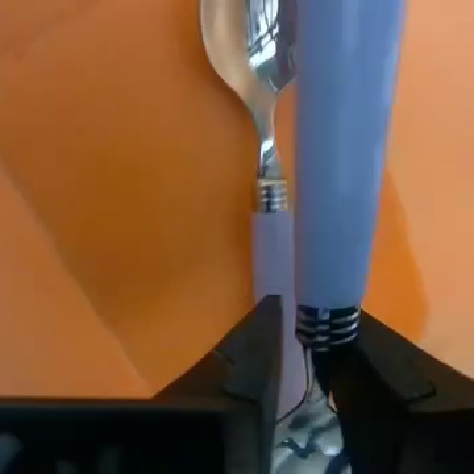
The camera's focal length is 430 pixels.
I need the offset from my fingertips to the lavender handle at pixel (339, 145) along my own left/right, up/down and forward/back axes. Report lengths in mm. No need to be exact.
Answer: Right 1 mm / up 46 mm / back 27 mm.
